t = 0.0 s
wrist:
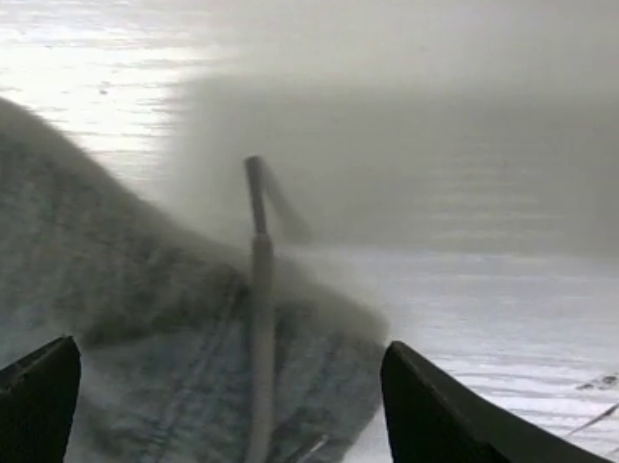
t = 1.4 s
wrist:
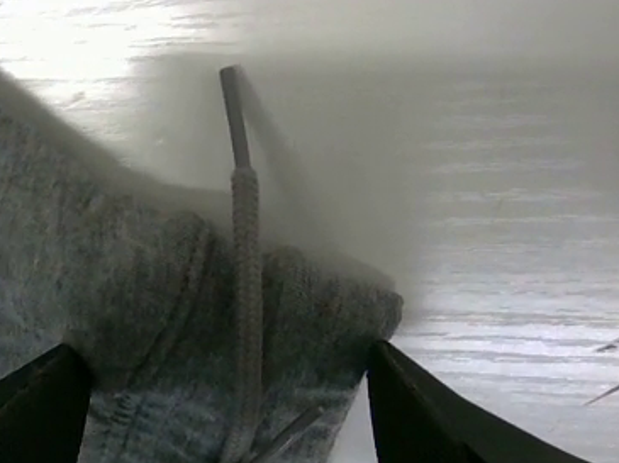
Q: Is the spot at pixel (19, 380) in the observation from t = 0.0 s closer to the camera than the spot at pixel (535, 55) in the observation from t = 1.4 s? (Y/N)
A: Y.
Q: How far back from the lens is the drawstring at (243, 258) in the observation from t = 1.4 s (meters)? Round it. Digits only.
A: 0.14
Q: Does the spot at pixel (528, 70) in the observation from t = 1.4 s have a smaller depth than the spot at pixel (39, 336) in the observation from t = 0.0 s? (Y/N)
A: Y.
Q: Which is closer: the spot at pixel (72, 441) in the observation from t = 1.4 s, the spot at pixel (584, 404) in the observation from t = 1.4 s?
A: spot at pixel (72, 441) in the observation from t = 1.4 s
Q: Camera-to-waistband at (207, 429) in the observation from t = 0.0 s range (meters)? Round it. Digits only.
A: 0.19
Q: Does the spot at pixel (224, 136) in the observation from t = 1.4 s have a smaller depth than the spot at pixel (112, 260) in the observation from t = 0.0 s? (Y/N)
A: Y.
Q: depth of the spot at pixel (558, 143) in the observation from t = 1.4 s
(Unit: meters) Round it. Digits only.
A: 0.14
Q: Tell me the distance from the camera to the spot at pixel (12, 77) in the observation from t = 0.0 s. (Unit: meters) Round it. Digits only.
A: 0.17
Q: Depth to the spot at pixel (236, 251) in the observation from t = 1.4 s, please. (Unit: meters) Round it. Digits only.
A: 0.14
